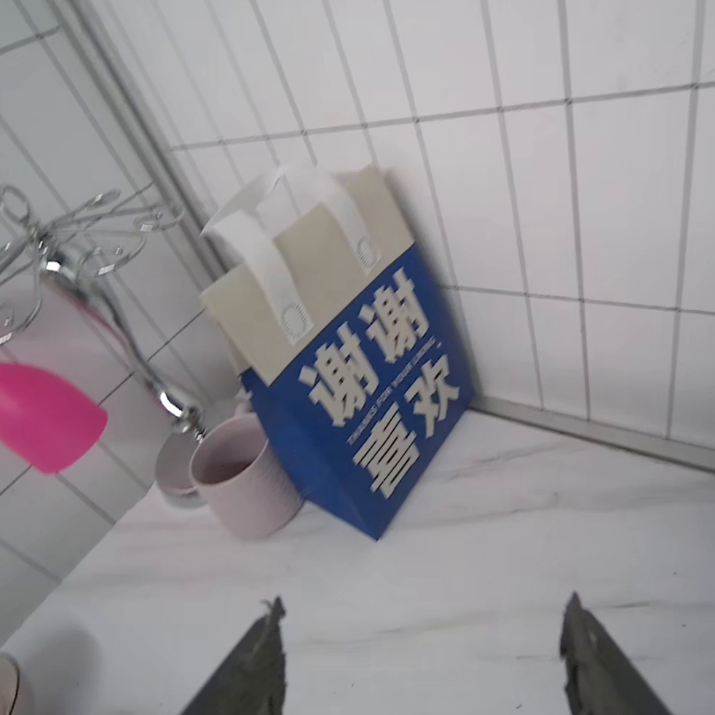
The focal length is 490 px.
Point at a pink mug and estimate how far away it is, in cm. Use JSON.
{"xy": [248, 491], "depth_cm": 48.1}
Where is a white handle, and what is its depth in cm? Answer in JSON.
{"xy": [234, 223], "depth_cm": 35.7}
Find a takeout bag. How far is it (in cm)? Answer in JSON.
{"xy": [331, 311], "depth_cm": 40.6}
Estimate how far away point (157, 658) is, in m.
0.46
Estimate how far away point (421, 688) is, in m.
0.38
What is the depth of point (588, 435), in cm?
50.3
